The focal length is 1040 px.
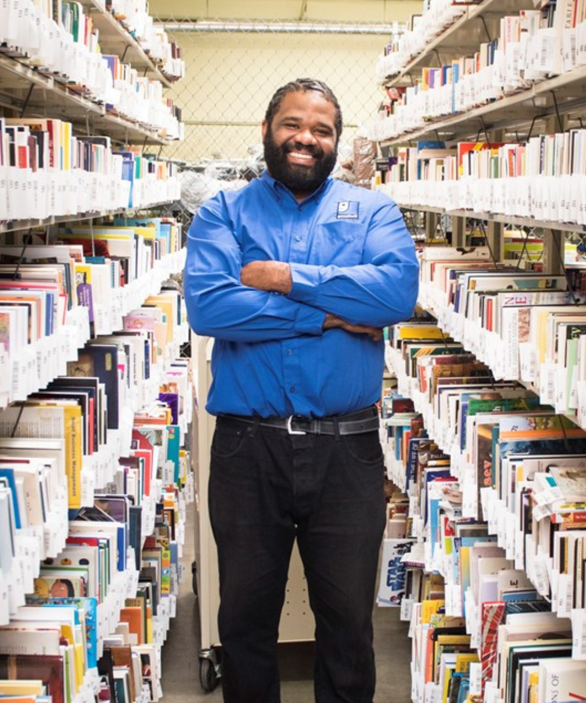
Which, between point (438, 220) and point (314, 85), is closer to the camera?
point (314, 85)

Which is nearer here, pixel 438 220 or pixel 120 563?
pixel 120 563

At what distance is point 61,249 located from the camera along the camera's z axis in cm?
340

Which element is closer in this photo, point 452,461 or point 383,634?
point 452,461

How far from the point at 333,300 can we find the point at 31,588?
1138 millimetres

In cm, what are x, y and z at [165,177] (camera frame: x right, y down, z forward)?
(-85, -117, 694)

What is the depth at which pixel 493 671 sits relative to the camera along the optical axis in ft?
9.99

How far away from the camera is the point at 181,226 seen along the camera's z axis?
8883 millimetres

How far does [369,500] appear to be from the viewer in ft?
10.2

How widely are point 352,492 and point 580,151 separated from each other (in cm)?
116

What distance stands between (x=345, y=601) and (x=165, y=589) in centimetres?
175

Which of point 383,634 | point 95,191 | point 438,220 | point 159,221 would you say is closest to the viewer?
point 95,191

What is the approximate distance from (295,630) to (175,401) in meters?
1.76

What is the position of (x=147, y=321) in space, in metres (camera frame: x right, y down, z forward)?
(-0.66, -0.14, 4.74)

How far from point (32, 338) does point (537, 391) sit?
139cm

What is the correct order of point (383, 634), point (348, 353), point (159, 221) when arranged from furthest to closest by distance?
point (159, 221) > point (383, 634) > point (348, 353)

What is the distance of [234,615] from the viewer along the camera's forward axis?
3155mm

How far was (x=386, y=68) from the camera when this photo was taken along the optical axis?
723 centimetres

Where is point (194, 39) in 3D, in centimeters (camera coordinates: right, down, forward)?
(-128, -407, 1345)

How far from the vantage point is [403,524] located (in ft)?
17.0

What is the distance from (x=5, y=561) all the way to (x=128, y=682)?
5.41 ft

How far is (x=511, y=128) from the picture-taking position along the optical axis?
5222mm

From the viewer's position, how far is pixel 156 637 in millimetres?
4292
